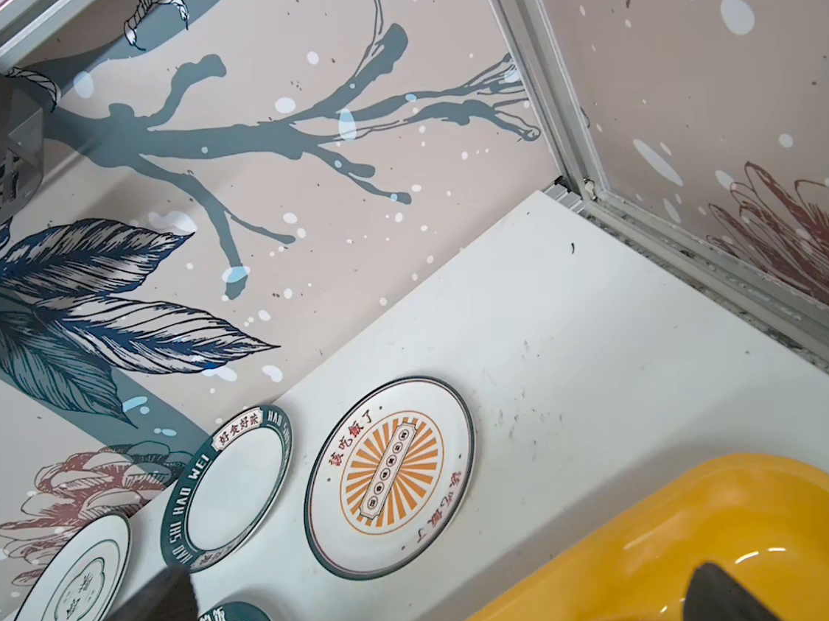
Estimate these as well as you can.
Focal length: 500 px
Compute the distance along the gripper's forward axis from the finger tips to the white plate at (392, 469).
About 290mm.
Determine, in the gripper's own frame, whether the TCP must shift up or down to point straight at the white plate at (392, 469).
Down.
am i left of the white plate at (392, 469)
No.
